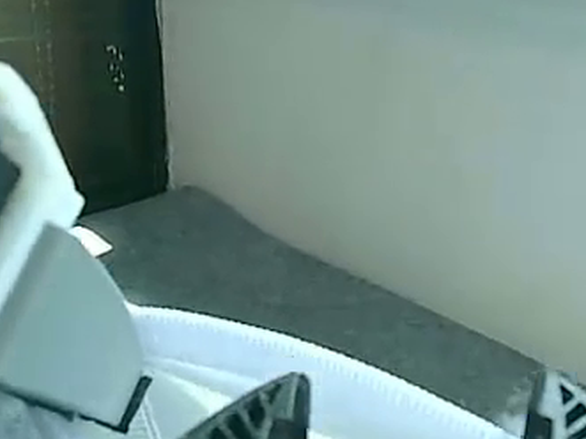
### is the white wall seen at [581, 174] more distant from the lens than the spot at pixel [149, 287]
No

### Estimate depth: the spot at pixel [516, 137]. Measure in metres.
Depth: 0.488m.

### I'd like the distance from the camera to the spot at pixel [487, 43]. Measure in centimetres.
It's about 48.4cm away.

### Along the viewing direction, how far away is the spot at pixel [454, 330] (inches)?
The spot at pixel [454, 330] sits about 21.8in away.

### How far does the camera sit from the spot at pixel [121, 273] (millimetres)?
I'd say 624mm.

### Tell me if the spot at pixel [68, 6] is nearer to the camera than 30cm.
No

